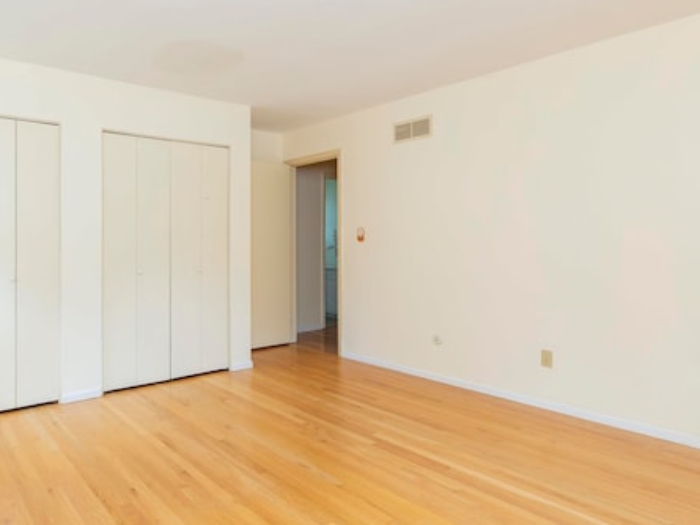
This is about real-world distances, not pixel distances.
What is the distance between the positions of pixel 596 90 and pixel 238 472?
3.32m

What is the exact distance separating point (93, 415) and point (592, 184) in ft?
12.6

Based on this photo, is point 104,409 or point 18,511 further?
point 104,409

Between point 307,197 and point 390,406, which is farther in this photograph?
point 307,197

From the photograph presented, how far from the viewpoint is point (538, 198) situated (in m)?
3.79

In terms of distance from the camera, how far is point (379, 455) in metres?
2.86

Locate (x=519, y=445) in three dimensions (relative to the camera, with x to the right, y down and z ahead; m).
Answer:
(1.00, 1.09, 3.09)

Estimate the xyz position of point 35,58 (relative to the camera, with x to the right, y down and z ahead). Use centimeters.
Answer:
(-226, -147, 325)

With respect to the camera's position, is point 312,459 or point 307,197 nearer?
point 312,459

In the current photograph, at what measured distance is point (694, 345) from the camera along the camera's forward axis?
3170 mm

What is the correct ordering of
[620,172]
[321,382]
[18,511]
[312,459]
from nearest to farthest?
1. [18,511]
2. [312,459]
3. [620,172]
4. [321,382]

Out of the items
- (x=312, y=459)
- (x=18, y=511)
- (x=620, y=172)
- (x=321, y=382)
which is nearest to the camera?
(x=18, y=511)

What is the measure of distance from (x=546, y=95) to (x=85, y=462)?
3872mm

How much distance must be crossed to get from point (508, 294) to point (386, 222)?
4.50 feet

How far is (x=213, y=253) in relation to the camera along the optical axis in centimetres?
453

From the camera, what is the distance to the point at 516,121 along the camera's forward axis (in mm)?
3883

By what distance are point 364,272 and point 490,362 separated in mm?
1527

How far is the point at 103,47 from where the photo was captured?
10.3 feet

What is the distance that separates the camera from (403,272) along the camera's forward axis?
15.4 ft

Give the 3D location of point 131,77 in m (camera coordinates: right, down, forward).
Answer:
(-1.77, -1.49, 3.74)

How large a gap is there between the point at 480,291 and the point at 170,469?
2.70 m

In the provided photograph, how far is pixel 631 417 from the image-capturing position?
3408mm

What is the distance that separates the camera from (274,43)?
3164 mm
